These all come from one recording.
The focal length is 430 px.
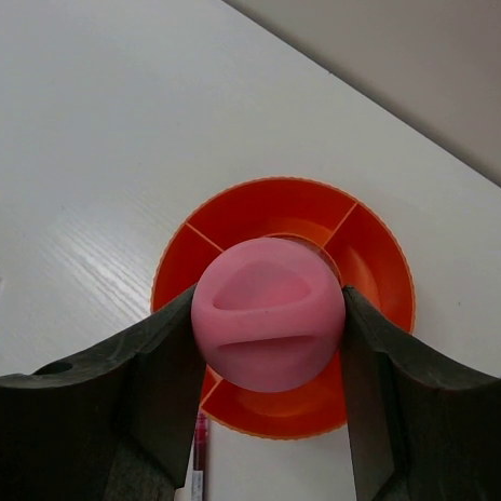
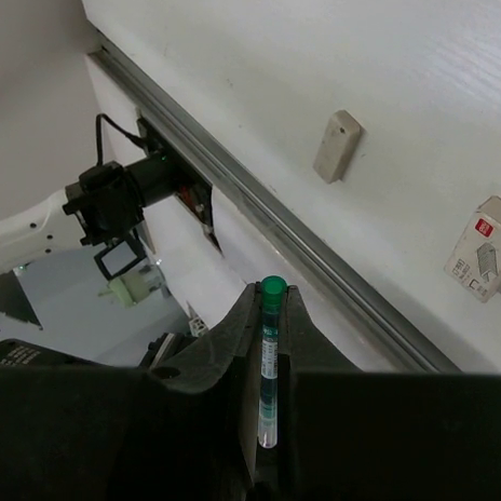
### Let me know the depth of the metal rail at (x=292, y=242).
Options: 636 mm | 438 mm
438 mm

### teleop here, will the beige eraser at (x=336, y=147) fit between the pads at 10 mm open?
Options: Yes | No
No

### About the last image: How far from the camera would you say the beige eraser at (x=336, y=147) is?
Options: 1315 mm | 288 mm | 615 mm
288 mm

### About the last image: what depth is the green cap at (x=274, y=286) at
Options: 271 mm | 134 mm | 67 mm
134 mm

